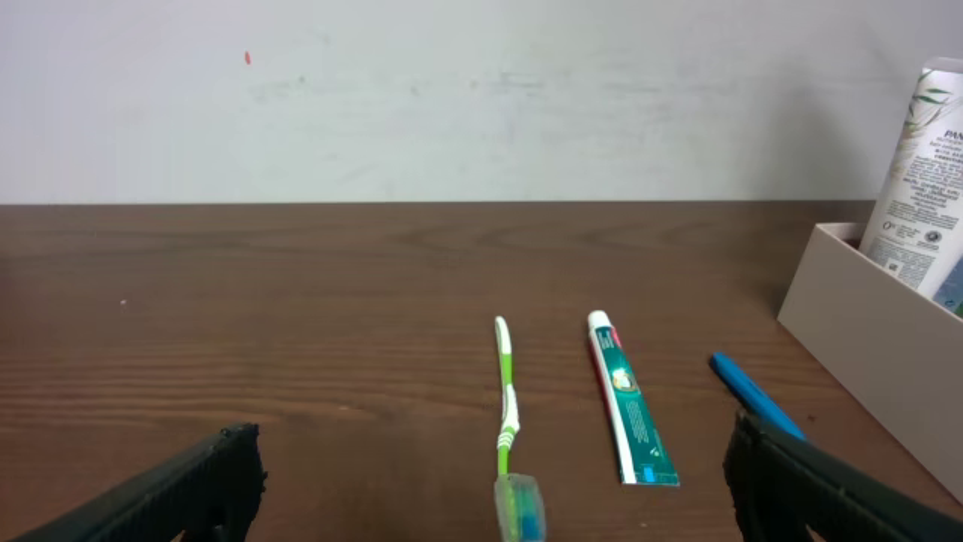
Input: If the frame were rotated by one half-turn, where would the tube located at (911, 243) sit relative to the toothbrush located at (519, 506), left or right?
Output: left
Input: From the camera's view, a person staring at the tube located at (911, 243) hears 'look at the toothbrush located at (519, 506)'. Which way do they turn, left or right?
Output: left
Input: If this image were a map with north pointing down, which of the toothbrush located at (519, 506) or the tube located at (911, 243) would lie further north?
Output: the toothbrush
